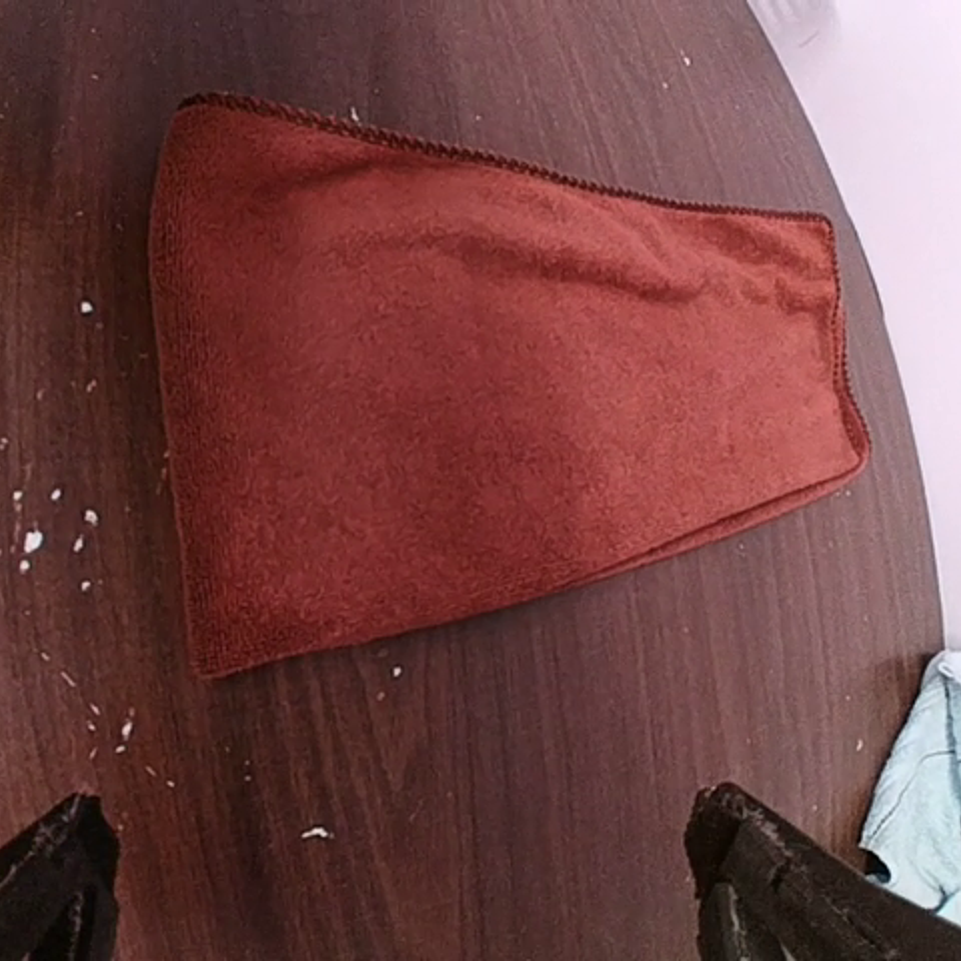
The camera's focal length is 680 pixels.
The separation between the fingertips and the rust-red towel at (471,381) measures 13.2 centimetres.
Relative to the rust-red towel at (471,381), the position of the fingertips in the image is lower.
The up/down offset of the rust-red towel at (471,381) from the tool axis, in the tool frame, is 3.4 centimetres up.
